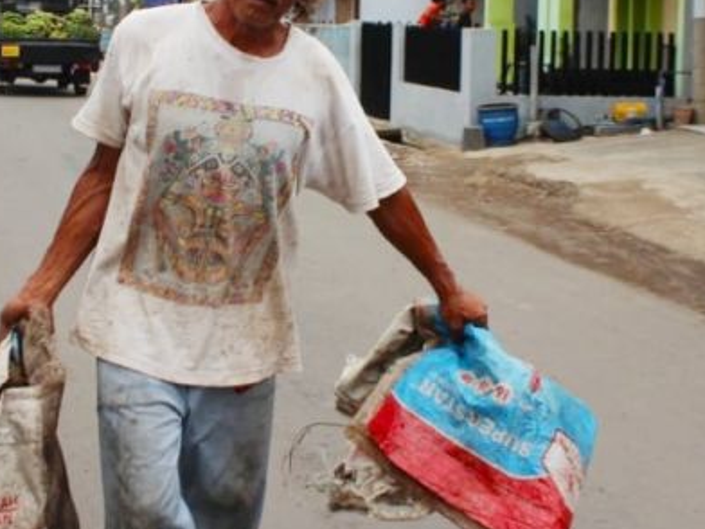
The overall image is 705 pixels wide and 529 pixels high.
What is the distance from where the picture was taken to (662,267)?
10683 millimetres

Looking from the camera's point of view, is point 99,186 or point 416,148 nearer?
point 99,186

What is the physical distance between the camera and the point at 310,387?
6.50 meters

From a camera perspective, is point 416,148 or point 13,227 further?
point 416,148

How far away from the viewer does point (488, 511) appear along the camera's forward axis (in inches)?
142

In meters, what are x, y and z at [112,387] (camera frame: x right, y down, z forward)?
(-0.51, 0.26, 3.31)

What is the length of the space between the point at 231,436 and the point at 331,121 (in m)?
0.73

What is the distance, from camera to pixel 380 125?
20.5 metres

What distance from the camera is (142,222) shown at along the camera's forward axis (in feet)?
10.8

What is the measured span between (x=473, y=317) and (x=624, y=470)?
83.4 inches

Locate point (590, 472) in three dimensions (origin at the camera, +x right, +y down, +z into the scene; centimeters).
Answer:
(83, 73, 552)

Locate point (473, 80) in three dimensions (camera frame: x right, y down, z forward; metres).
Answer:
(1.40, -2.13, 17.87)

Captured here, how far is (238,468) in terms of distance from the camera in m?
3.49

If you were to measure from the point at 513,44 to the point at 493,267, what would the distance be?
9451 mm

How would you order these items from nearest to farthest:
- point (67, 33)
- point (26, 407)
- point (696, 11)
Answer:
point (26, 407) < point (696, 11) < point (67, 33)

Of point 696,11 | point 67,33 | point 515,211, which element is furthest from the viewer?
point 67,33

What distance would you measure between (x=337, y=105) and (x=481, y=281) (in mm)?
6123

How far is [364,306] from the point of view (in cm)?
838

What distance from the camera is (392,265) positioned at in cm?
972

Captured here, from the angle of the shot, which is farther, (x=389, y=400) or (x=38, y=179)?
(x=38, y=179)

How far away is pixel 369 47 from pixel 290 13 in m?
18.7

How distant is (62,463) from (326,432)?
258cm

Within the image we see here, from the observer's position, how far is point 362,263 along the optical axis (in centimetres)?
980
